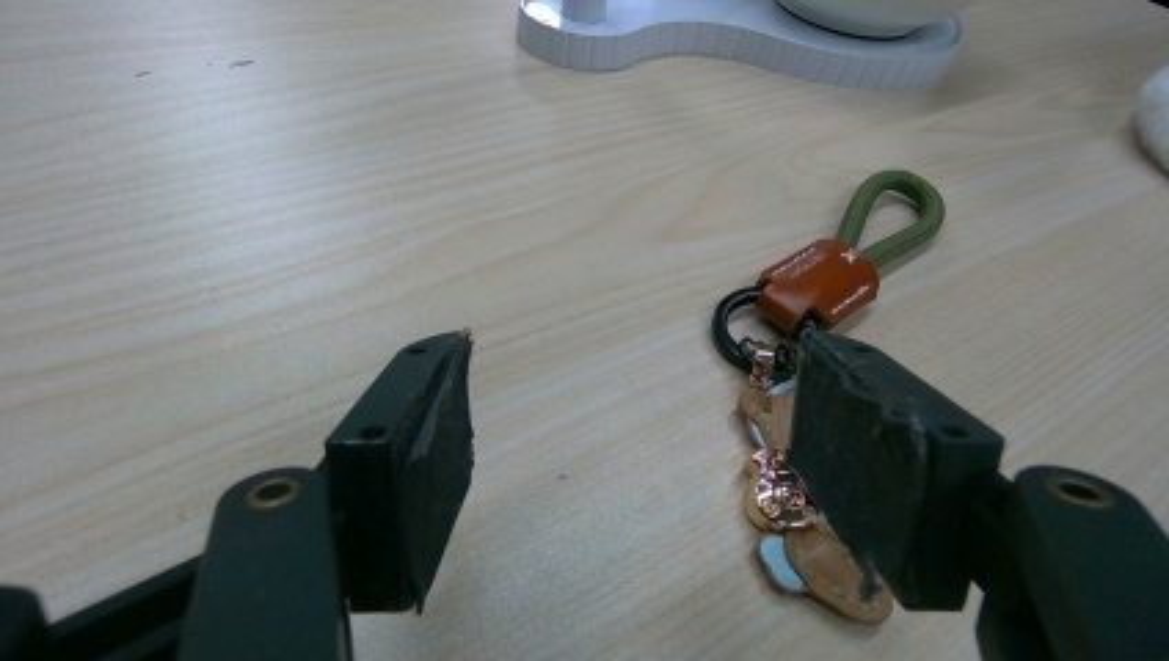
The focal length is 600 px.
Query: What's the minimum gripper opening that fits around the brown leather charm at (822, 282)?
Result: 2.3cm.
